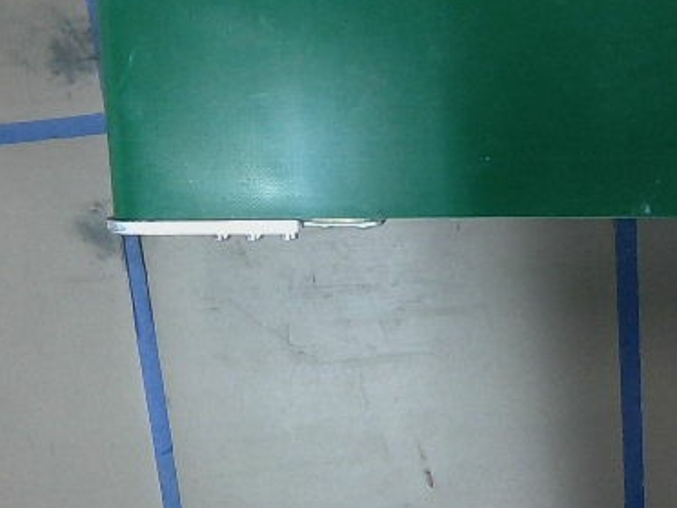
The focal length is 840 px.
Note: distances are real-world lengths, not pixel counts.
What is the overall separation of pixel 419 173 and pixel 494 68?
0.049m

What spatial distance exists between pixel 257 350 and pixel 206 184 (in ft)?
0.389

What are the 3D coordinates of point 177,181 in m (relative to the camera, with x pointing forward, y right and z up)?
(0.343, -0.064, 0.029)

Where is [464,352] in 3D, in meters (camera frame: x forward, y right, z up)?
(0.415, 0.063, -0.049)

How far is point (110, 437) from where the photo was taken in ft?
1.494

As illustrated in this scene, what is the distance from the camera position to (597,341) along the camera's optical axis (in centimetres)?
40.3

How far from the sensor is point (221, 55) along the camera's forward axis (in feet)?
1.091

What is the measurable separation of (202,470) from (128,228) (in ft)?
0.526

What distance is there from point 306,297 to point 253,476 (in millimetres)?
102

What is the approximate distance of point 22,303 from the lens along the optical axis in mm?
446

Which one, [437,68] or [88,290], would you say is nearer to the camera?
[437,68]

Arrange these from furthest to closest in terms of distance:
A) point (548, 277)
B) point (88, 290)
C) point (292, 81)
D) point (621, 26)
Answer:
point (88, 290), point (548, 277), point (292, 81), point (621, 26)

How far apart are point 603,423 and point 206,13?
0.877 ft

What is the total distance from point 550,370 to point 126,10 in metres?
0.253

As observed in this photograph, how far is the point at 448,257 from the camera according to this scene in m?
0.406

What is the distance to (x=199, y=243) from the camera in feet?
1.390

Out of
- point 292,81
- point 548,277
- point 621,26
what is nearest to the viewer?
point 621,26

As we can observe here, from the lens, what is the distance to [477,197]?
32.5 cm

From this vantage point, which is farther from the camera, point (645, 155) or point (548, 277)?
point (548, 277)

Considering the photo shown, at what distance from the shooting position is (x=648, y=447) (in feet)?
1.347

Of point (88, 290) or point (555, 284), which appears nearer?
point (555, 284)

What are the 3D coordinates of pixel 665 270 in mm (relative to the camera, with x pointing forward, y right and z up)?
(390, 155, -8)

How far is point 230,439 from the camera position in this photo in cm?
44.5
